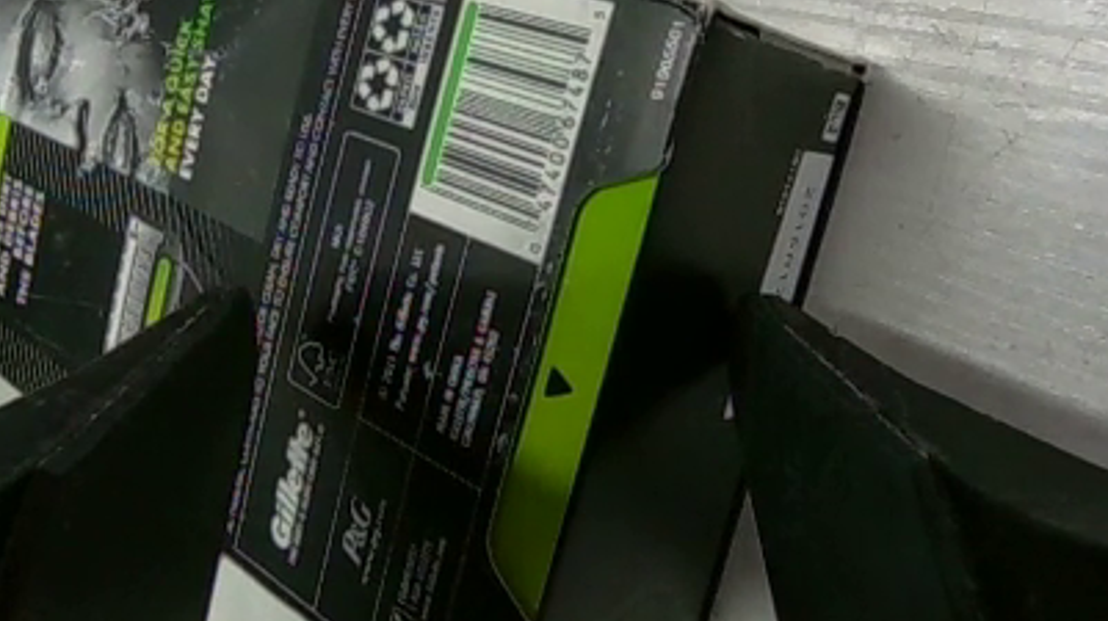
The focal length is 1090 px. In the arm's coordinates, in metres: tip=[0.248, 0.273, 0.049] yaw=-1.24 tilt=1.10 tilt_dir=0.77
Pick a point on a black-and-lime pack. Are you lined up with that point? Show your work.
Black-and-lime pack: at (493, 186)
Spot straight below the gripper: (470, 298)
Error right in the image ≈ 0.013 m
Error up in the image ≈ 0.014 m
Image right, in the arm's axes = (cos(yaw), sin(yaw)) = (cos(-1.24), sin(-1.24)) = (0.325, -0.946)
Image up, in the arm's axes = (-sin(yaw), cos(yaw)) = (0.946, 0.325)
Move = error right × image right + error up × image up = 0.013 × (0.325, -0.946) + 0.014 × (0.946, 0.325) = (0.017, -0.008) m
Target = tip + move = (0.248, 0.273) + (0.017, -0.008) = (0.265, 0.265) m
Length of the move = √(0.017² + (-0.008)²) = 0.019 m
Lined up (within 0.02 m)? 0.019 < 0.02, so yes
